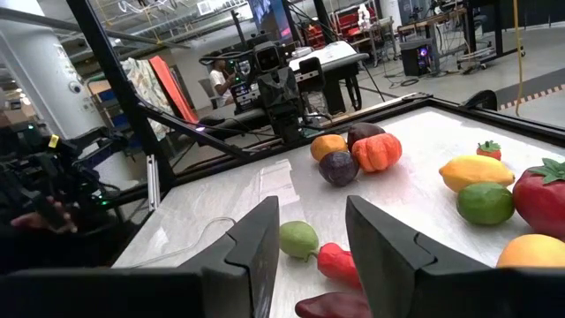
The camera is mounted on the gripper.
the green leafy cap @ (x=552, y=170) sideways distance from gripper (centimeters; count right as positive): 23.8
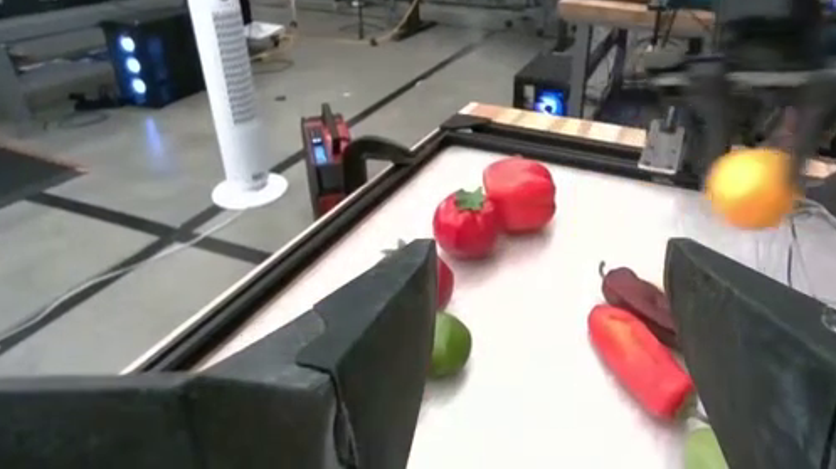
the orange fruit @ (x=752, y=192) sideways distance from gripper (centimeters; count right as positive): 14.4
